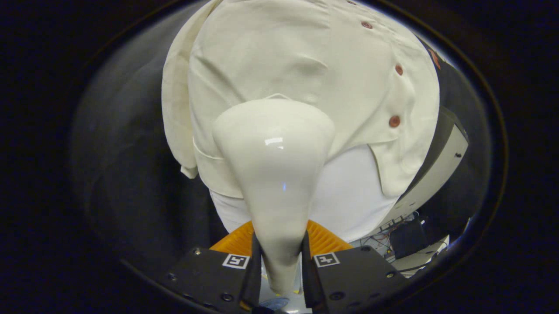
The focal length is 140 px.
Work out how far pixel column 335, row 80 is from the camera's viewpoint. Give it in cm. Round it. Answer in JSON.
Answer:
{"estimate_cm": 11}
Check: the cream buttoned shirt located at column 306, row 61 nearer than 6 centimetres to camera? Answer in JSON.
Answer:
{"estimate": false}
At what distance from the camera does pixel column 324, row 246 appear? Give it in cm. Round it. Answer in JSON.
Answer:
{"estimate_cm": 8}
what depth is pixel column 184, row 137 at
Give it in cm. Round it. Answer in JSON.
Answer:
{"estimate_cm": 15}
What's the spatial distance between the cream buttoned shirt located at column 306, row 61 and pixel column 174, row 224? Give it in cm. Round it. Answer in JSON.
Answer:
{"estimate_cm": 47}
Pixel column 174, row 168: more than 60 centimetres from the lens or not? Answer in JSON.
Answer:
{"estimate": false}
